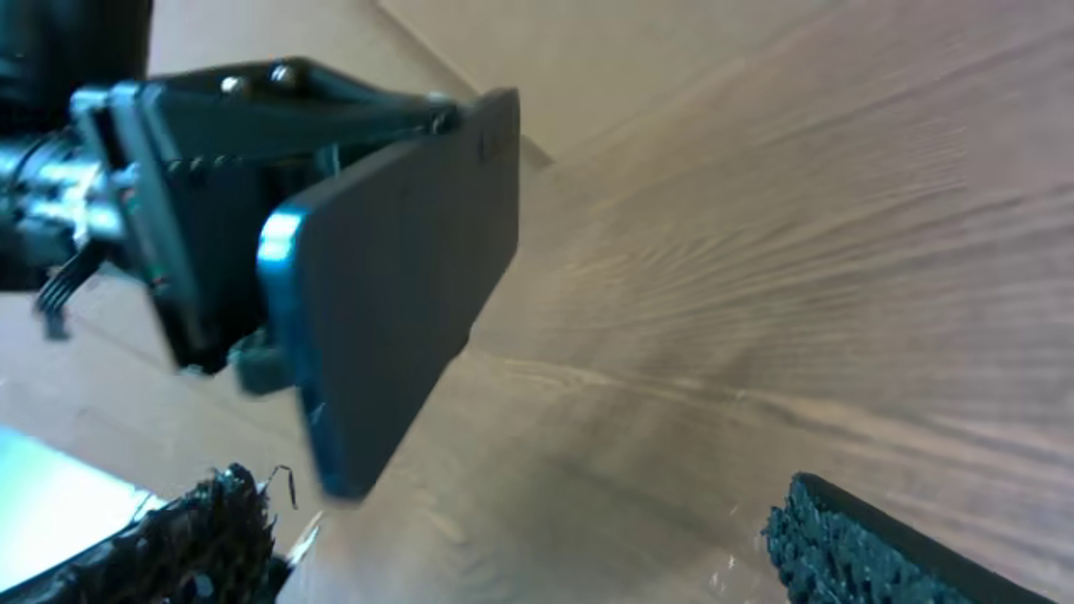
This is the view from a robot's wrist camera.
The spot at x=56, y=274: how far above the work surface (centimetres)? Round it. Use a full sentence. The spot at x=56, y=274 is 28 centimetres above the work surface.
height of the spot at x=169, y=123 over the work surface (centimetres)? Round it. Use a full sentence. Relative to the work surface, the height of the spot at x=169, y=123 is 27 centimetres.
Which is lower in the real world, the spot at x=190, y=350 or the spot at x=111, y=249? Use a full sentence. The one that's lower is the spot at x=190, y=350.
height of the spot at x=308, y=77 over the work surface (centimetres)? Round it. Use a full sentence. Relative to the work surface, the height of the spot at x=308, y=77 is 25 centimetres.
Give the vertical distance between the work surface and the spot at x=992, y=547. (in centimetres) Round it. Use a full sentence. Relative to the work surface, the height of the spot at x=992, y=547 is 0 centimetres.
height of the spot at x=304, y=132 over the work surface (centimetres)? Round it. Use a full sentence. Measured up from the work surface, the spot at x=304, y=132 is at 24 centimetres.
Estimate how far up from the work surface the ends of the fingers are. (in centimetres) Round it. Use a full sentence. The fingertips are 16 centimetres off the work surface.
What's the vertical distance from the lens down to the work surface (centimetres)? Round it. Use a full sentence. The lens's height over the work surface is 21 centimetres.
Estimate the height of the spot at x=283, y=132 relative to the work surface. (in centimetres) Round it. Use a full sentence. Measured up from the work surface, the spot at x=283, y=132 is at 24 centimetres.
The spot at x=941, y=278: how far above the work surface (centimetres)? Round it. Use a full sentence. Measured up from the work surface, the spot at x=941, y=278 is at 0 centimetres.
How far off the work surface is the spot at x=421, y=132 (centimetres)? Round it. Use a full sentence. Relative to the work surface, the height of the spot at x=421, y=132 is 21 centimetres.
